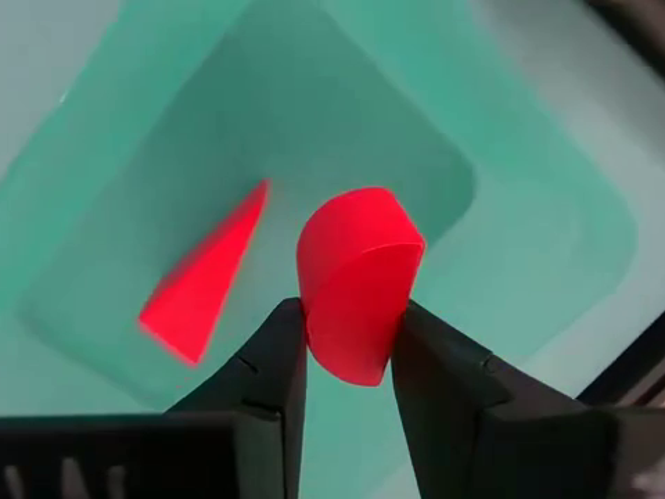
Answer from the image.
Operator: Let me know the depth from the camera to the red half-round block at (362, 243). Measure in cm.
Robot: 8.7 cm.
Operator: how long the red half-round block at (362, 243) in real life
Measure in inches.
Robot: 1.6 in.
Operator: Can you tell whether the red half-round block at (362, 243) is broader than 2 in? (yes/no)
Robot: No.
